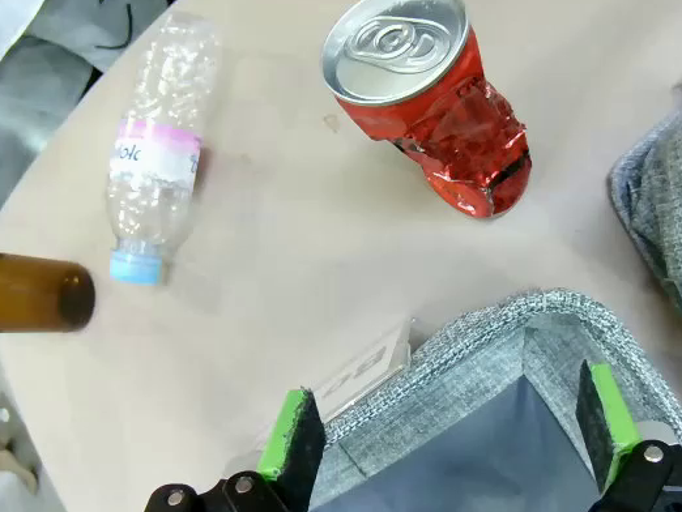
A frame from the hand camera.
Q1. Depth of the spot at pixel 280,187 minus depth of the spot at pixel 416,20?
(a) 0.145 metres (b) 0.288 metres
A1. a

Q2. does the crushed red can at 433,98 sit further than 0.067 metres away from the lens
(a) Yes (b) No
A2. a

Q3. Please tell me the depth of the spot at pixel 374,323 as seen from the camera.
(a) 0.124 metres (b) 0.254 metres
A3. b

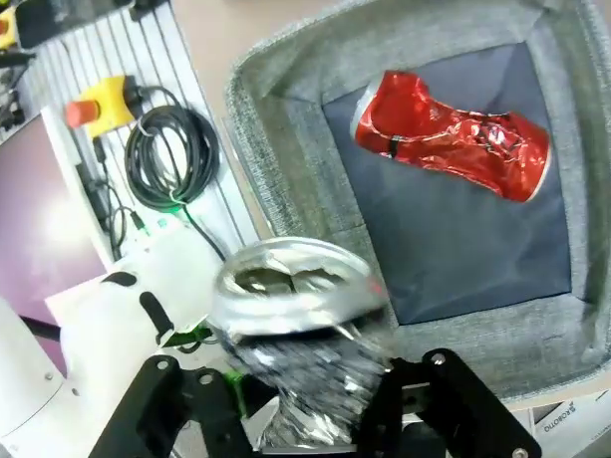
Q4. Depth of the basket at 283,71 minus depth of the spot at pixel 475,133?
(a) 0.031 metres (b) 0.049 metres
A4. a

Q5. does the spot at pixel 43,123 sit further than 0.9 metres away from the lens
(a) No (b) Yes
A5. a

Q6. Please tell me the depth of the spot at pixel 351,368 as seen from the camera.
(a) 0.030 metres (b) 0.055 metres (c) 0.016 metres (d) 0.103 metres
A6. d

